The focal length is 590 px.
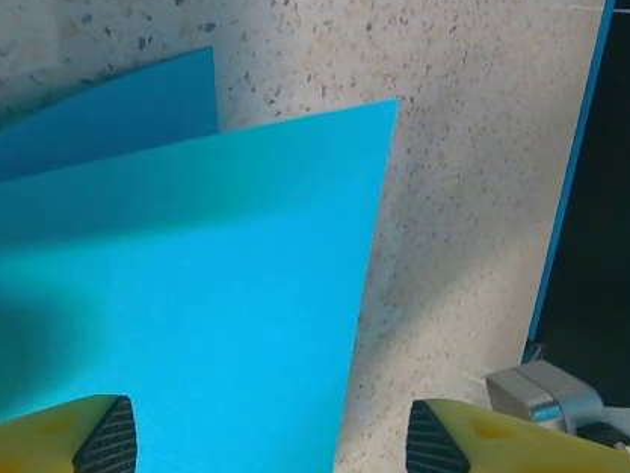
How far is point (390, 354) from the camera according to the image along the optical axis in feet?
1.006

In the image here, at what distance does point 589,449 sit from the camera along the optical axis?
7.6cm

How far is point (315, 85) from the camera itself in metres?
0.183

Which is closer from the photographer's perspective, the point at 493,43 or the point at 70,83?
the point at 70,83

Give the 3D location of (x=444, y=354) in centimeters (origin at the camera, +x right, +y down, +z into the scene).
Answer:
(8.2, 7.5, 38.8)

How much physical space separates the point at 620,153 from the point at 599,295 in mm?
150

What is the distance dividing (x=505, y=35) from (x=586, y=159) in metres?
0.329

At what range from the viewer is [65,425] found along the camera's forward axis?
3.01 inches

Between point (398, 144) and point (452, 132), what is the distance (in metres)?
0.058

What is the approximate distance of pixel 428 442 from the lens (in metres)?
0.086

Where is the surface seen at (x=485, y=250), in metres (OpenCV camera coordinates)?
(0.112, 0.009, 0.402)

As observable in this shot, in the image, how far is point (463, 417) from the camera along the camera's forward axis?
83 mm

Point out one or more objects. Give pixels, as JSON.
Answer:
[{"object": "sheet", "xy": [156, 284]}]

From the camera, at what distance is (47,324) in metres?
0.116

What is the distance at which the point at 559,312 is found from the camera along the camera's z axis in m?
0.661

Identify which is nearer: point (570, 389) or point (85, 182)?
point (85, 182)

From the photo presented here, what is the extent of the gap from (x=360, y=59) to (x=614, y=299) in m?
0.533
